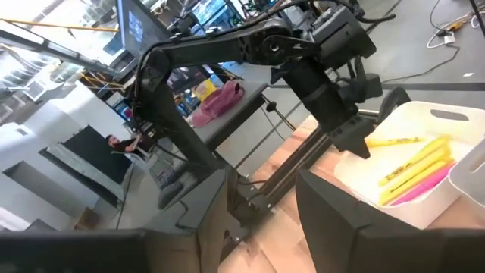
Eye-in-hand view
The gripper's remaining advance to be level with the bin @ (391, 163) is thirty-two centimetres.
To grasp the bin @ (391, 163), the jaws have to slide right.
